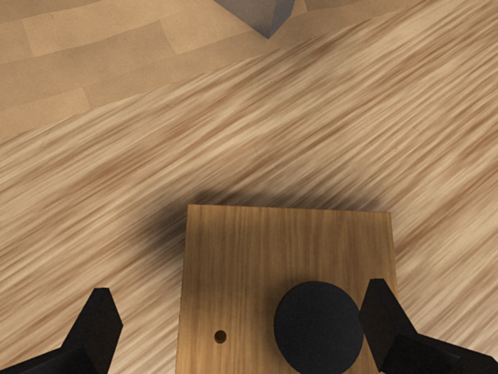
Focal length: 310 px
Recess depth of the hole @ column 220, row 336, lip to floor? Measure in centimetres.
0.7 centimetres
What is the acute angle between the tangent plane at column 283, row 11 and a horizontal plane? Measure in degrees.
90°
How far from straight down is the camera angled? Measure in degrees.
15°
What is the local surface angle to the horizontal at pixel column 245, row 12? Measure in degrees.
90°
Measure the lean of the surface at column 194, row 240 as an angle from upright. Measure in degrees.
90°
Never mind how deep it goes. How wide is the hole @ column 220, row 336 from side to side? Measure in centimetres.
0.7 centimetres
